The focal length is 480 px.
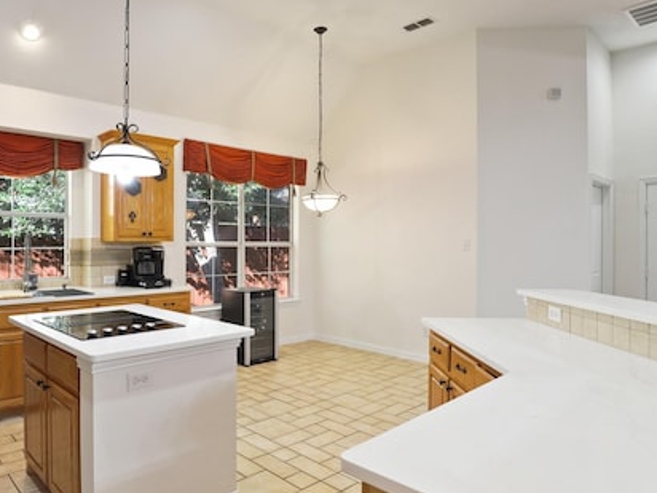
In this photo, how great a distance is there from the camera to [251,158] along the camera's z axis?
19.3 ft

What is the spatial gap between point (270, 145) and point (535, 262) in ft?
10.9

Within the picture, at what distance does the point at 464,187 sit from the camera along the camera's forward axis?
5351mm

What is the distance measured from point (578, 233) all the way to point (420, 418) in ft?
14.4

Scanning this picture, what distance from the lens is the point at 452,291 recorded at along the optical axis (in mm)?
5455

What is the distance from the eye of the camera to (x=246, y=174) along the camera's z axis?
5851 millimetres

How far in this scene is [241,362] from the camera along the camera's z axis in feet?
17.5

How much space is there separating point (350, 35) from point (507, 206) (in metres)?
2.42

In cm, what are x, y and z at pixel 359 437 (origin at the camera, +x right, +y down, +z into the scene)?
(19, 135, 349)

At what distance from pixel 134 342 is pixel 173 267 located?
327 cm

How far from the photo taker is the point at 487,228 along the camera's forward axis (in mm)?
5277

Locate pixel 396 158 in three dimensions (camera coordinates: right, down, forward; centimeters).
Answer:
(77, -106, 592)

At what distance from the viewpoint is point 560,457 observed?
1.22 m

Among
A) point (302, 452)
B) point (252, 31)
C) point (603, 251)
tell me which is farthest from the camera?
point (603, 251)

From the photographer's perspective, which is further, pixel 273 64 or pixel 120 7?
pixel 273 64

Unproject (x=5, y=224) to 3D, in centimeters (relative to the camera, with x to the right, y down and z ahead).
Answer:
(-303, -21, 410)

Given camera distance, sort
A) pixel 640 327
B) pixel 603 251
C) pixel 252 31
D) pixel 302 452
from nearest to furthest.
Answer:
pixel 640 327, pixel 302 452, pixel 252 31, pixel 603 251

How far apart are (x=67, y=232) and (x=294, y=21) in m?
3.08

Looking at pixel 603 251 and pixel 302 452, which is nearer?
pixel 302 452

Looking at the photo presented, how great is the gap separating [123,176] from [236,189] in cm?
363

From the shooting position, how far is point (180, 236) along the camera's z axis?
5.29 m

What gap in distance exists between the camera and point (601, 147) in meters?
5.76

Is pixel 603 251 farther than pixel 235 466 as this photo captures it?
Yes
